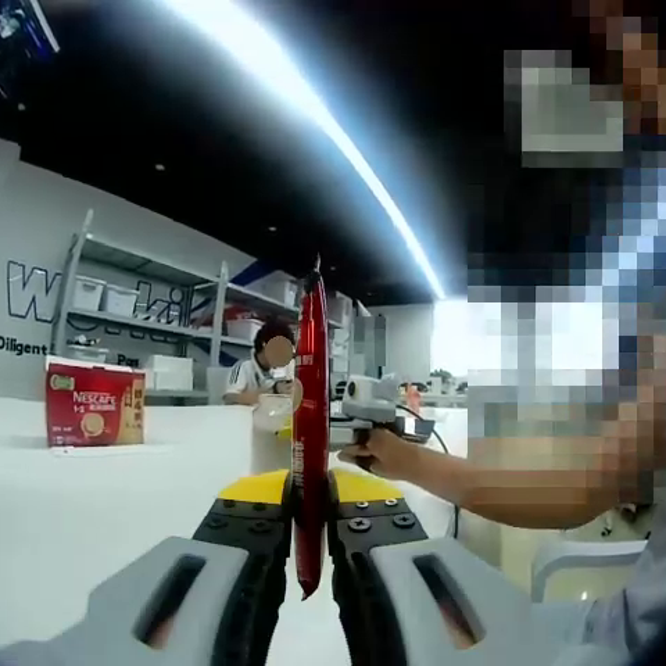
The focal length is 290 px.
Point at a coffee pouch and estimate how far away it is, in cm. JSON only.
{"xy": [310, 429], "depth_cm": 9.8}
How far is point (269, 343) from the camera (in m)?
1.843
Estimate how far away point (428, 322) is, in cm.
492.4
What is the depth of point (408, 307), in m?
5.189
